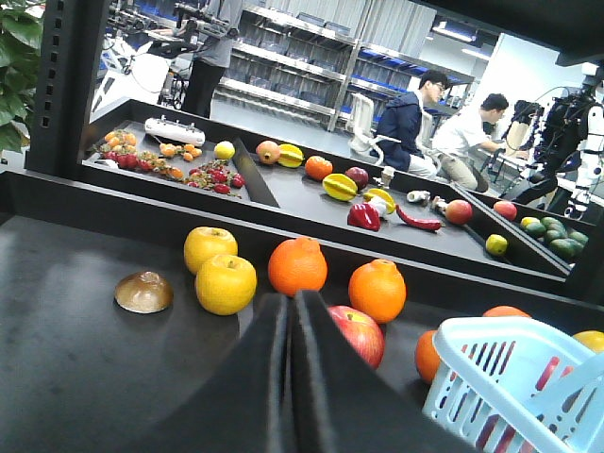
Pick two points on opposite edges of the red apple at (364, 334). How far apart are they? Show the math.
Real span ≈ 7.6 cm
Edges: (341, 306), (381, 356)
Apparent span = sqrt((381 - 341)^2 + (356 - 306)^2) = 64 px
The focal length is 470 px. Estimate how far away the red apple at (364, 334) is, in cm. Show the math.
Depth = focal length * real span / apparent span = 470 * 7.6 / 64 = 55.8 cm
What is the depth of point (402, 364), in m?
0.66
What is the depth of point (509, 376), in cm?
53.5
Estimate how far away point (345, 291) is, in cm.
81.2
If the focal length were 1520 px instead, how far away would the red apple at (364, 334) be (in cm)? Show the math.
Depth = focal length * real span / apparent span = 1520 * 7.6 / 64 = 180.5 cm
